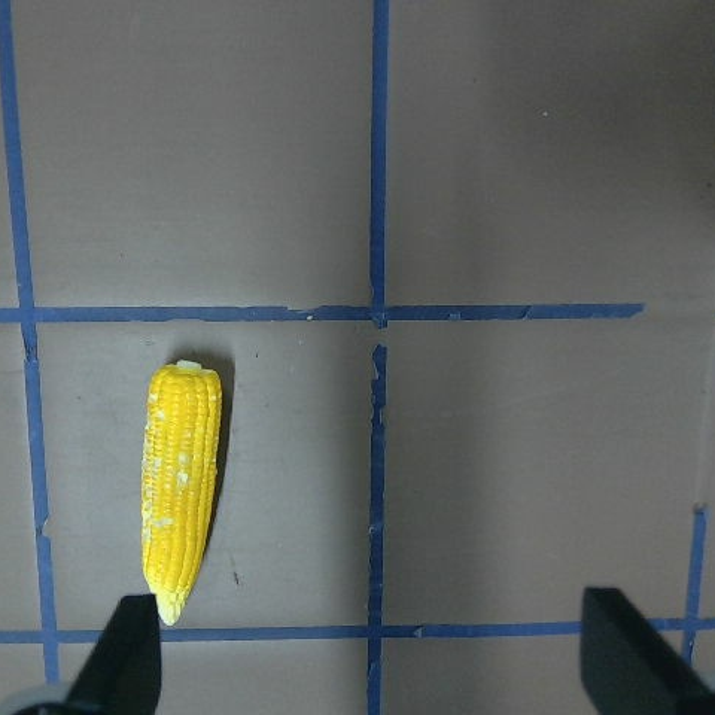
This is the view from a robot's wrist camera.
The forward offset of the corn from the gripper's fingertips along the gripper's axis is 10.8 inches.
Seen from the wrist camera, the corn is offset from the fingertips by 3.8 inches to the left.
